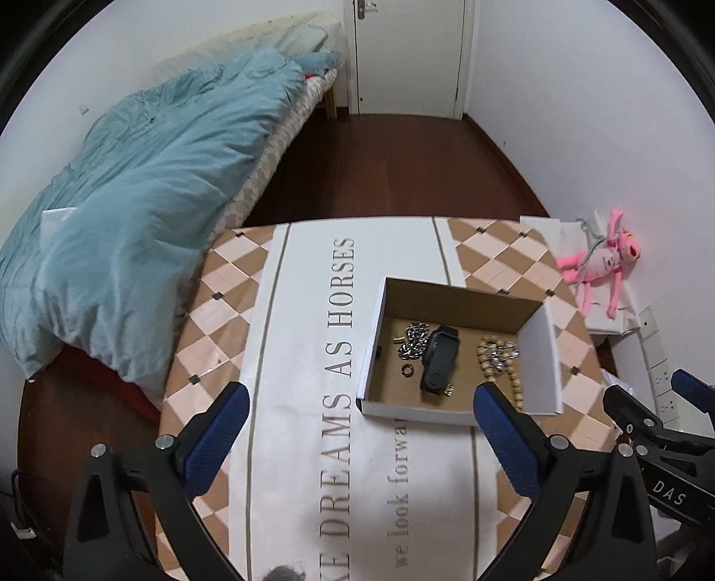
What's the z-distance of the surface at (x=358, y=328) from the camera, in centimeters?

Its depth is about 30.8 cm.

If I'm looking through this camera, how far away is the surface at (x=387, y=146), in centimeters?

About 146.8 cm from the camera.

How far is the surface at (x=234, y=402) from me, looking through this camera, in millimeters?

95 mm or so.

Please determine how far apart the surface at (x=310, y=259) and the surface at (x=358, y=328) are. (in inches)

About 4.9 in, straight-line.

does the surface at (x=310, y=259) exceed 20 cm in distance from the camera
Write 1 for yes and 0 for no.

1

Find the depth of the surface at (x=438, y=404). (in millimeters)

Depth: 257 mm.

